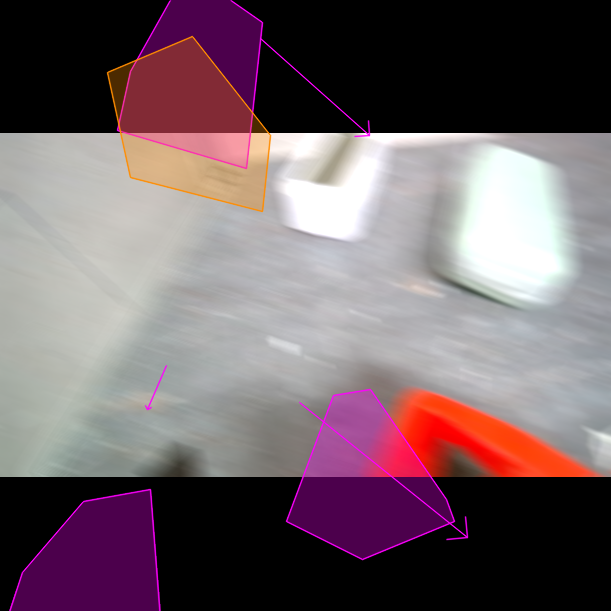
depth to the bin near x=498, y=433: 3.7 inches
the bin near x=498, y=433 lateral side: right
